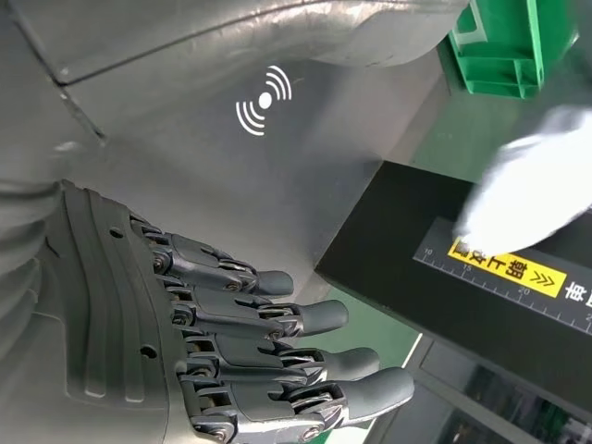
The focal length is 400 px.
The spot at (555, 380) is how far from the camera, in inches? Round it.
Approximately 10 inches.

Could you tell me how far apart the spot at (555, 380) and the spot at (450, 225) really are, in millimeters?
I get 151 millimeters.

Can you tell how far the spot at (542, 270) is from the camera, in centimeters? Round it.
Depth: 30 centimeters.

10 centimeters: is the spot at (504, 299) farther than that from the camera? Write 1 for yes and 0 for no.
1

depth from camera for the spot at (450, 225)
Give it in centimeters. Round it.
It's 36 centimeters away.

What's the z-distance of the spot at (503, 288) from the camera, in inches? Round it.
Roughly 12 inches from the viewpoint.

